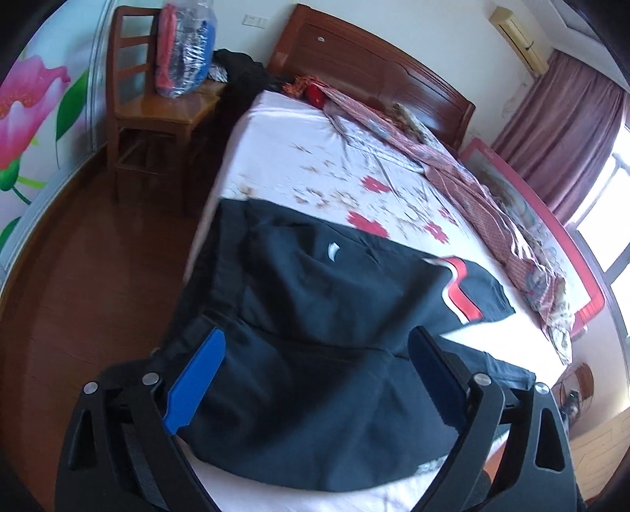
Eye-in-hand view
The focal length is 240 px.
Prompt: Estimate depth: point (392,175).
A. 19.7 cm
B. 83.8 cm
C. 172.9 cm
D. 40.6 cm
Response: B

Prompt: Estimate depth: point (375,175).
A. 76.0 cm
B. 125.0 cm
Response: A

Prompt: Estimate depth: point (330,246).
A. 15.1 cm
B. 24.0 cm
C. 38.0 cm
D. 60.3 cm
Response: C

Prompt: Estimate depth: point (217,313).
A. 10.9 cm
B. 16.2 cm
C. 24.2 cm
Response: C

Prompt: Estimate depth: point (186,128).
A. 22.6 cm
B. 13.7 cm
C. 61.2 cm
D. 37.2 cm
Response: C

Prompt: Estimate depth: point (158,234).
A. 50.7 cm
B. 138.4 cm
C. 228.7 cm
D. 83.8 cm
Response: D

